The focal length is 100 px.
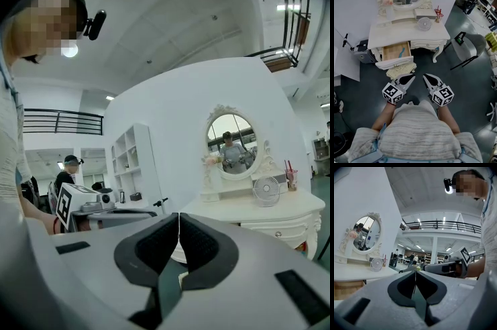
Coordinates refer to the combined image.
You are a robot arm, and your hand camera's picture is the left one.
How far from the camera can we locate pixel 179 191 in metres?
1.20

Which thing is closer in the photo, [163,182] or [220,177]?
[220,177]

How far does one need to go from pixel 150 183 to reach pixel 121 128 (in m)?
1.56

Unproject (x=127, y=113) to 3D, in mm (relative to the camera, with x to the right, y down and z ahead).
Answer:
(-800, -1080, 1955)

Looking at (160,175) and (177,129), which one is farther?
(160,175)

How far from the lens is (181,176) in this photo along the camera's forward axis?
1.17 metres

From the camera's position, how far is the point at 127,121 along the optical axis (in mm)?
1946

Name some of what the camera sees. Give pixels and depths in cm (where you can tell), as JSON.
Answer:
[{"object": "table", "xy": [258, 210], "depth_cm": 41.2}, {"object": "oval mirror", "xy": [230, 144]}]

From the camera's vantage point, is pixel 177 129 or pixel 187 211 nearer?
pixel 187 211

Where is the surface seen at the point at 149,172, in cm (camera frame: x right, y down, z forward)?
(-20.6, 9.6, 137.4)

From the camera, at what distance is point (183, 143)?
112.1 cm

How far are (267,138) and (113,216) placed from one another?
102.3 centimetres

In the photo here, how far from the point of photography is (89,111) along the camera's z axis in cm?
309.4

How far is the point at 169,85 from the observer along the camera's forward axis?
1.20 meters

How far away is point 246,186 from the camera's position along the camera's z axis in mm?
641

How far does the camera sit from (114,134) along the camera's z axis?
2.41m

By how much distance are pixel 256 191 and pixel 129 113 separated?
2.27 meters

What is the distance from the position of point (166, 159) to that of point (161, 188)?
1.396 feet
